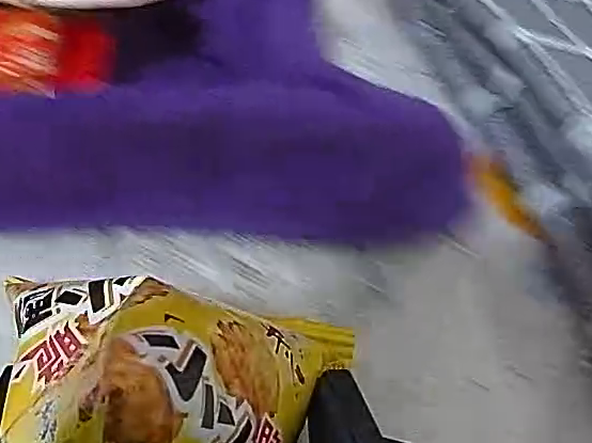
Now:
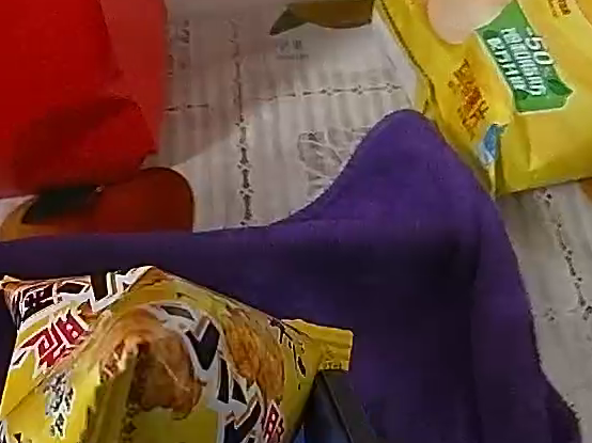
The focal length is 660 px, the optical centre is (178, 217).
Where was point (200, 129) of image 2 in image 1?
out of view
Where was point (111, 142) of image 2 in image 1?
out of view
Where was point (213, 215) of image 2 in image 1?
out of view
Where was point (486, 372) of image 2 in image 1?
out of view
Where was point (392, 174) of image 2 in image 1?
out of view
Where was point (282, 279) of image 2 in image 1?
out of view
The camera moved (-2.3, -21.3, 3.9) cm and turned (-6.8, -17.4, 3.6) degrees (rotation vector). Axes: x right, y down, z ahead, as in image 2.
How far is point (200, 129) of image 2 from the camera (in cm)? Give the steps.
Match in image 1: out of view, so can't triangulate
Estimated depth ~ 28.5 cm
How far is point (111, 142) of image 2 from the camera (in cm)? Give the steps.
Match in image 1: out of view, so can't triangulate
Estimated depth ~ 24.9 cm
